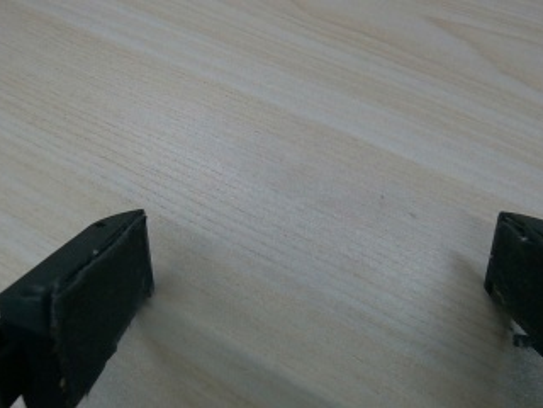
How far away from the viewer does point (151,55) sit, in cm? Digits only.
14.2
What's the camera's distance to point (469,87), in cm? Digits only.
13.1
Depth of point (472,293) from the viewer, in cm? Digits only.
9.8
